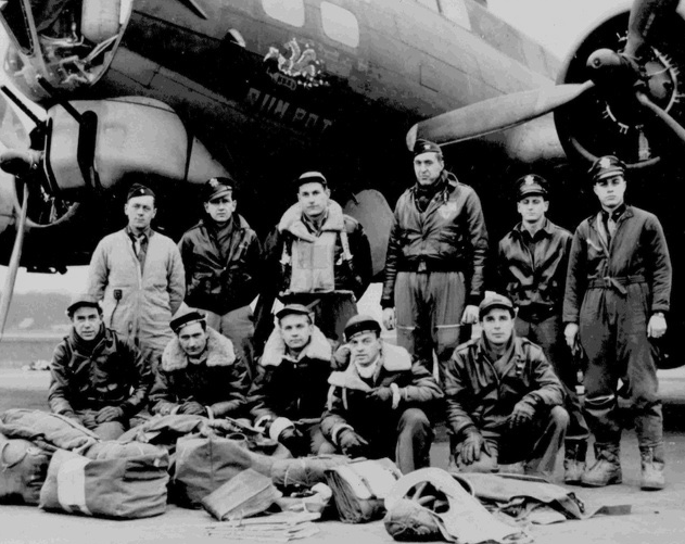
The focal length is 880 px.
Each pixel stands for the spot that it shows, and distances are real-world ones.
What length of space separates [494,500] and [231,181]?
360 cm

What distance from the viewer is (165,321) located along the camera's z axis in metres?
6.41

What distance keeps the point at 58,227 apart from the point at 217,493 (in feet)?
15.2

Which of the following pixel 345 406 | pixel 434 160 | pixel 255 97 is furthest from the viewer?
pixel 255 97

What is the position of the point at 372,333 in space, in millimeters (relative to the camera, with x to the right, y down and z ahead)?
(177, 360, 5132)

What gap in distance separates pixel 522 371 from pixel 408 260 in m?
1.27

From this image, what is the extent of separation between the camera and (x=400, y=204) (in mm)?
6284

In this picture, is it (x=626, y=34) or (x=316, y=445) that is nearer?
(x=316, y=445)

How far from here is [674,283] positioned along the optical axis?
301 inches

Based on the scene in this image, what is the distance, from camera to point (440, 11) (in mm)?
9061

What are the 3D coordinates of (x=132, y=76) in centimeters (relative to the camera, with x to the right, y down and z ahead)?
(-160, -149, 682)

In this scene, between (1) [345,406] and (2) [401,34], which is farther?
(2) [401,34]

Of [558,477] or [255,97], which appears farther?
[255,97]

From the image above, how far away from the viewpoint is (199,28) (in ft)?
22.5

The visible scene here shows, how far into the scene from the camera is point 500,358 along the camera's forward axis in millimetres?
5320

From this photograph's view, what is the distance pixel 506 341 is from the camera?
532 centimetres

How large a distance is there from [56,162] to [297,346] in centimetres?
292

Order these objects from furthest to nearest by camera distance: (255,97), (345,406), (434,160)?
(255,97)
(434,160)
(345,406)

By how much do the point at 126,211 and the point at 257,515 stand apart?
3.04 meters

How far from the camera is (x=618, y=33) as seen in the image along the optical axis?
6.95 metres

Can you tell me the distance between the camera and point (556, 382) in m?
5.25

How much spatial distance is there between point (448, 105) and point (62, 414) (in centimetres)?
449

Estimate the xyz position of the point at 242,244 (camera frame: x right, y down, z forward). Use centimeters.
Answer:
(-74, -20, 660)
